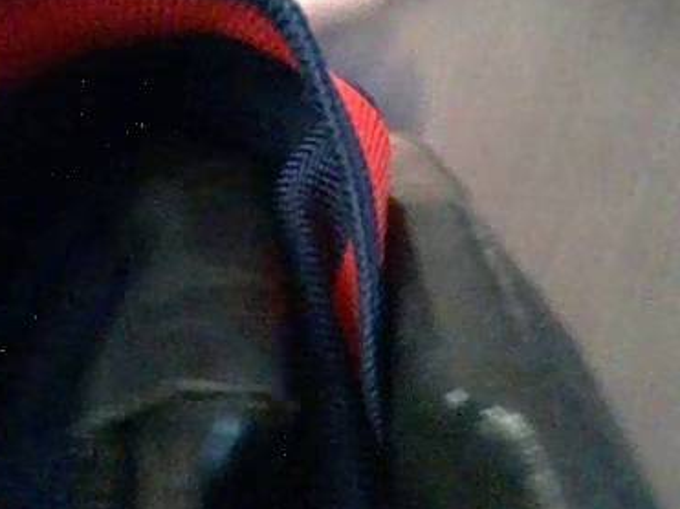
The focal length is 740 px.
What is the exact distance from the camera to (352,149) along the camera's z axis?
5.8 cm

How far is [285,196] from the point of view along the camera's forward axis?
0.066m

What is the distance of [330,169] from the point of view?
6.2 centimetres

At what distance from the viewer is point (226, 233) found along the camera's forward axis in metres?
0.061

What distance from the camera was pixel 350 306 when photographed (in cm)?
6.5

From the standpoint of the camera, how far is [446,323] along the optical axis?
0.192 ft
